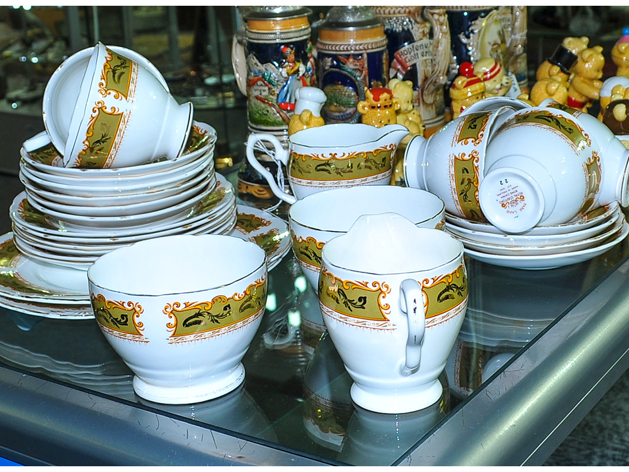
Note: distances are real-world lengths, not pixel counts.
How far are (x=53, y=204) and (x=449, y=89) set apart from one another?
0.64 metres

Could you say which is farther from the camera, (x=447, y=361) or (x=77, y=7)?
(x=77, y=7)

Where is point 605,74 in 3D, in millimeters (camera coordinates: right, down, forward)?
(772, -428, 2133)

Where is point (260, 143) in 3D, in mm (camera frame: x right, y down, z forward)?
(-68, -118, 1015)

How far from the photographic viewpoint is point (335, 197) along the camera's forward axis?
0.82 m

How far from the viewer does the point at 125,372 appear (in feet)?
2.29

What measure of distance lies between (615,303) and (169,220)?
1.50 ft

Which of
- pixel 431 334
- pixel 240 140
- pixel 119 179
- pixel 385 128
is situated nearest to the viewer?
pixel 431 334

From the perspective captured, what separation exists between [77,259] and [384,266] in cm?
33

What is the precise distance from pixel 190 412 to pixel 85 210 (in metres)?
0.27

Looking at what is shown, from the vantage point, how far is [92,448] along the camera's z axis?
616 millimetres

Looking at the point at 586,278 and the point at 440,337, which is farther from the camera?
the point at 586,278

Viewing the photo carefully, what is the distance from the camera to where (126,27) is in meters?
3.03

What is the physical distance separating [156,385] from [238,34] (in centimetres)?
75

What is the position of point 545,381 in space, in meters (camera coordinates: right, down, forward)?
(0.19, 0.12, 0.66)

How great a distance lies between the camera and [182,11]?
10.2 feet

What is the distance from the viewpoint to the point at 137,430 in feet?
2.00

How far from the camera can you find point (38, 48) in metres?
3.07

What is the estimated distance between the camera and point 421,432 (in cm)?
59

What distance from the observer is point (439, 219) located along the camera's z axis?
73 cm

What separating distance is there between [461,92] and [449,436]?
0.64 m

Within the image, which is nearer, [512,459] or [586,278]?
[512,459]

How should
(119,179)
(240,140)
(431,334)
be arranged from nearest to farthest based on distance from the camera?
(431,334)
(119,179)
(240,140)
